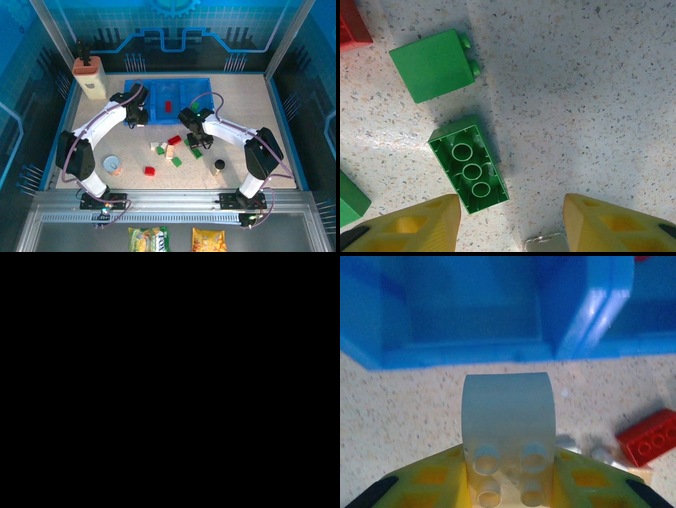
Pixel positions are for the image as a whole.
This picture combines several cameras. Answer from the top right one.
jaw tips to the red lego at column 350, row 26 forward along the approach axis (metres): 0.042
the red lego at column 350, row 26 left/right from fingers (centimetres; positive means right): -7.8
